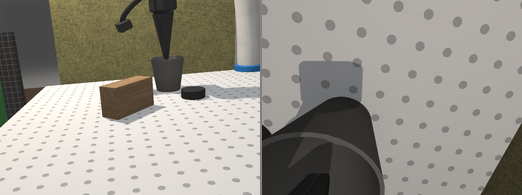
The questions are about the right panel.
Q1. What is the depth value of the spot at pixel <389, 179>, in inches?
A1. 8.5

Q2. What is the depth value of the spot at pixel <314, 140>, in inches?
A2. 6.6

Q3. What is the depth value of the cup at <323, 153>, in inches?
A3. 6.7

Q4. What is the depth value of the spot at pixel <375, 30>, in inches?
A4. 5.8

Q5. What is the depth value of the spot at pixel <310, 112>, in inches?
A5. 4.9

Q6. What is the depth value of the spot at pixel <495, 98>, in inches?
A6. 7.1

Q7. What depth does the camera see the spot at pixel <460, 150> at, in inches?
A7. 8.1

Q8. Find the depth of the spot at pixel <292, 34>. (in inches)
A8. 5.7

